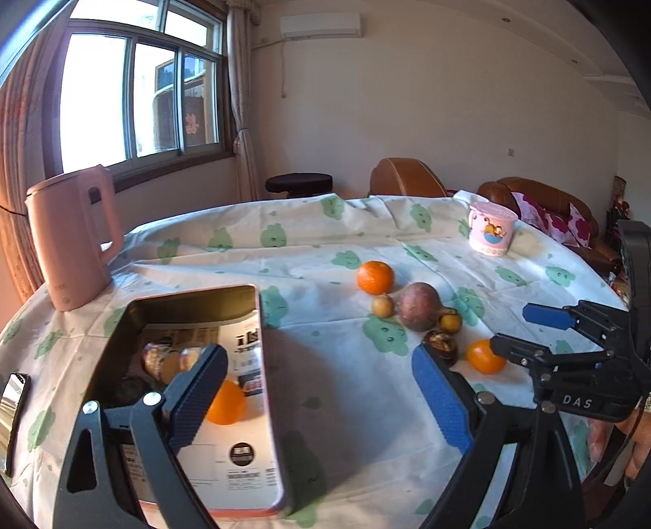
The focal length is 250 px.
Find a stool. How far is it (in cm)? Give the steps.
Position in the image: (299, 184)
Edges: (265, 187), (332, 183)
Size in the image = √((332 − 265)² + (187 − 183)²) = 67 px
Actual size ≈ 57.0 cm
Distance = focal length × actual size / size in the image = 250 × 57.0 / 67 = 212.7 cm
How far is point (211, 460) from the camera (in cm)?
12.5
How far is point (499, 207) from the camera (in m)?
0.39
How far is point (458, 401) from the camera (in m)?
0.07
